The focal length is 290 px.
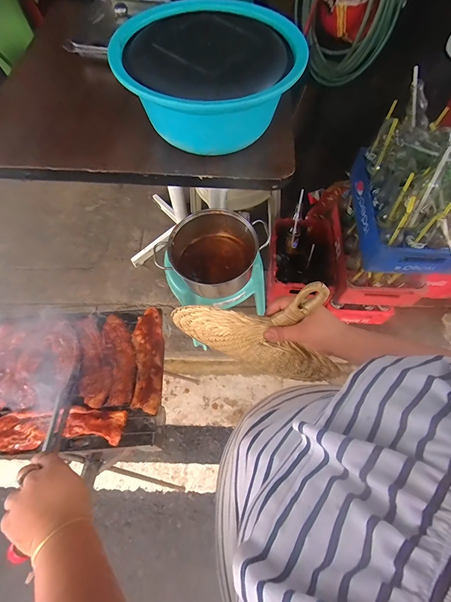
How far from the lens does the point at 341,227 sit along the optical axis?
108.5 centimetres

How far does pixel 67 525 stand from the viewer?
14.03 inches

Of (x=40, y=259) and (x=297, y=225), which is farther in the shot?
(x=40, y=259)

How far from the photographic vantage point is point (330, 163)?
1.411m

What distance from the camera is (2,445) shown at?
0.567m

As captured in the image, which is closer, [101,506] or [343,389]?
[343,389]

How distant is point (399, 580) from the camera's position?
6.43 inches

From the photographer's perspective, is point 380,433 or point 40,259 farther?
point 40,259

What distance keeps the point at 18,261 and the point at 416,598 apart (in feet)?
5.884

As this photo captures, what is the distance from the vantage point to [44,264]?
1508 millimetres

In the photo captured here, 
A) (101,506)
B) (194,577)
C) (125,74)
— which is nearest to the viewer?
(125,74)

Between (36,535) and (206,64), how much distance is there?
79.1cm

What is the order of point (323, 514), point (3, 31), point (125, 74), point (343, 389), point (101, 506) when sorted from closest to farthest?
point (323, 514) → point (343, 389) → point (125, 74) → point (101, 506) → point (3, 31)

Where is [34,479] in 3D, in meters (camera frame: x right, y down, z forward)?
(-0.251, 0.235, 0.388)

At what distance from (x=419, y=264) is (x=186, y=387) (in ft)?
3.419

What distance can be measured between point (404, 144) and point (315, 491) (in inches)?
33.81

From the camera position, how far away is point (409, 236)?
767mm

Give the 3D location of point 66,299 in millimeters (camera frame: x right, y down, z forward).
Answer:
(-717, -9, 1327)

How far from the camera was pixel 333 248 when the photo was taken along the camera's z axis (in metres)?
1.162

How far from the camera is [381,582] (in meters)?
0.165

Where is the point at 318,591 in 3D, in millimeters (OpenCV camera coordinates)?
(56, 177, 179)

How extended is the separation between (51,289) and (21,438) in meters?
0.922

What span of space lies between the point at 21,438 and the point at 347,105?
140.4 cm
